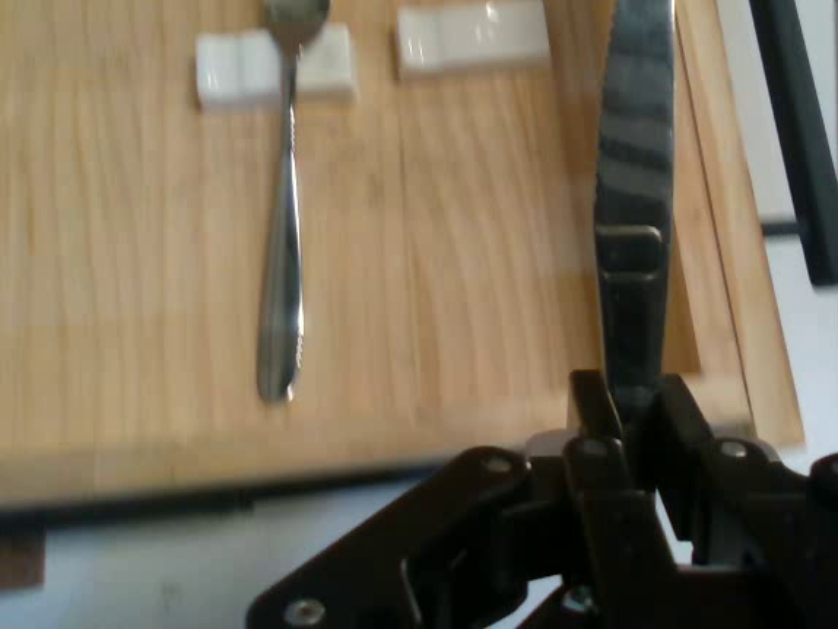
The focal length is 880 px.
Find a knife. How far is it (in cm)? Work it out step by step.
Pixel: (637, 107)
Edge pixels: (597, 173), (671, 175)
Apparent size = √((671 - 597)² + (175 - 173)²) = 74 px
True size ≈ 1.3 cm
Distance = focal length × true size / apparent size = 880 × 1.3 / 74 = 15.5 cm
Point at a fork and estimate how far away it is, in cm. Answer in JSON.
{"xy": [297, 5], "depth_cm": 41.9}
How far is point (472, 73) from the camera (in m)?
0.435
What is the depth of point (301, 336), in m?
0.405
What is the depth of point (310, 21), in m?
0.420
